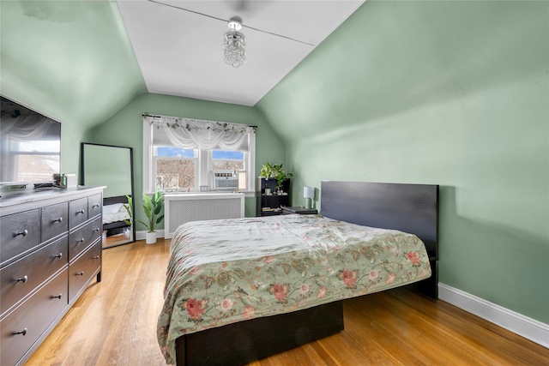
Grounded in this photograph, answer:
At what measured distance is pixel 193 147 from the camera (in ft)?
14.7

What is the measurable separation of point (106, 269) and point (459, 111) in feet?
13.5

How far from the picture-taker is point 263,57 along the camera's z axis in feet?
9.63

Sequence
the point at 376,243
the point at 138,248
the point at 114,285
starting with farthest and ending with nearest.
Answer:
the point at 138,248
the point at 114,285
the point at 376,243

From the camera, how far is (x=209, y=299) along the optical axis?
1.29 m

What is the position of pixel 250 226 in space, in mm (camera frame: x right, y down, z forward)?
(-254, 470, 2486)

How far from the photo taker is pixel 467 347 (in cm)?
156

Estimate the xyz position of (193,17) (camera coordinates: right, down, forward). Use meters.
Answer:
(-0.77, -1.58, 2.21)

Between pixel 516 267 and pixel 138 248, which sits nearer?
pixel 516 267

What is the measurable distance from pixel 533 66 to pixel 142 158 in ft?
16.1

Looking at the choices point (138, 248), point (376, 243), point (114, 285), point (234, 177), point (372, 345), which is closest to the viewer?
point (372, 345)

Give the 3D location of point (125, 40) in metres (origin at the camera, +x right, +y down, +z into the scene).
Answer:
(-1.63, -1.56, 2.54)

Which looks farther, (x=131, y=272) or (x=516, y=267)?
(x=131, y=272)

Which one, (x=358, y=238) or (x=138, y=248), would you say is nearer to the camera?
(x=358, y=238)

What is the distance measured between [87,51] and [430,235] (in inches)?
150

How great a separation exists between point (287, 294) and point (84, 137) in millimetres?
3886

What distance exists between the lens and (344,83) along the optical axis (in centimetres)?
286

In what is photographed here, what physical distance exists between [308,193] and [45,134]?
11.2 ft

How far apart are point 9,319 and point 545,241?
10.6 feet

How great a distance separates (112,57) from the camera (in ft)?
8.66

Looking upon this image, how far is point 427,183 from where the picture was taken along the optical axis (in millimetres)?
2320

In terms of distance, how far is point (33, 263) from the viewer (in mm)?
1366

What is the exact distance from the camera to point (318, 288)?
156 centimetres
